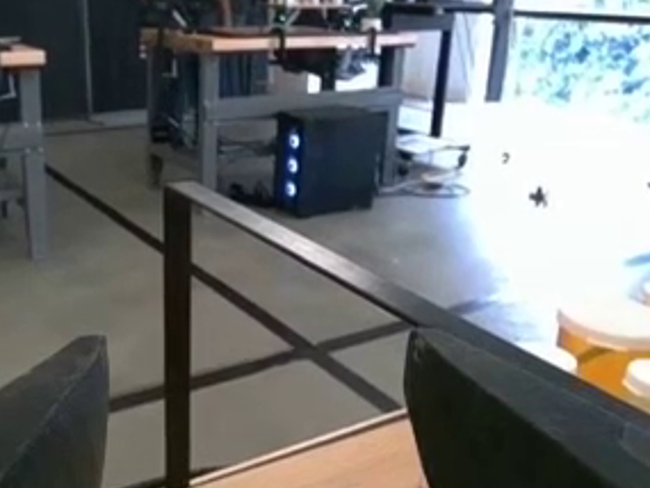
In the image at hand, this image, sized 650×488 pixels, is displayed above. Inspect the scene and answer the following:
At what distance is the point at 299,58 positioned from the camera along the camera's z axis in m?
3.352

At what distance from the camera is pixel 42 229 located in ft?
8.632

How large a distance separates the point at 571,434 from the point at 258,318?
2.374m

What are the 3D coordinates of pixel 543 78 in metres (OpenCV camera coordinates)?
(1.292, -1.006, 4.779)

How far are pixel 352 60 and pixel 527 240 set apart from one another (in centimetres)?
117.3

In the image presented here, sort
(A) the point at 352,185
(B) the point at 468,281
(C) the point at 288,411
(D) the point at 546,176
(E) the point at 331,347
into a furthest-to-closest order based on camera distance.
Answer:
(D) the point at 546,176 → (A) the point at 352,185 → (B) the point at 468,281 → (E) the point at 331,347 → (C) the point at 288,411

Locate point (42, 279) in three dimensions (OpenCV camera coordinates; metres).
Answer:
(-1.038, 0.130, 2.584)

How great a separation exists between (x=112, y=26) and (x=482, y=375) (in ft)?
13.547

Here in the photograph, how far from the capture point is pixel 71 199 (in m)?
3.495

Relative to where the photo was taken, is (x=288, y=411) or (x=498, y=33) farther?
(x=498, y=33)

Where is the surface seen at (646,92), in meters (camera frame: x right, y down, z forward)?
(1.744, -0.845, 4.467)

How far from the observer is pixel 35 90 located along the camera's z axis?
2330 mm

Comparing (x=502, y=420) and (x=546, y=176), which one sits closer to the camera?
(x=502, y=420)

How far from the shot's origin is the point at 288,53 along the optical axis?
129.04 inches

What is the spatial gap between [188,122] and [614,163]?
230.8 centimetres

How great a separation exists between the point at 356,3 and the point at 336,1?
4.80 inches

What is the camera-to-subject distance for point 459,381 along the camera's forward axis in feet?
0.305

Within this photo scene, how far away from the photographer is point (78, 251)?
285.3cm

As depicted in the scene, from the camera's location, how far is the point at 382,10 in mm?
3500

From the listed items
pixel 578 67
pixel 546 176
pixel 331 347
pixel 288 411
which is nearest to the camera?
pixel 288 411

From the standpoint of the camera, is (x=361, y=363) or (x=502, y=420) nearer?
(x=502, y=420)

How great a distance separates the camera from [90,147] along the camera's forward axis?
4471mm

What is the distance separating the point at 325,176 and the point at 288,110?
328 millimetres
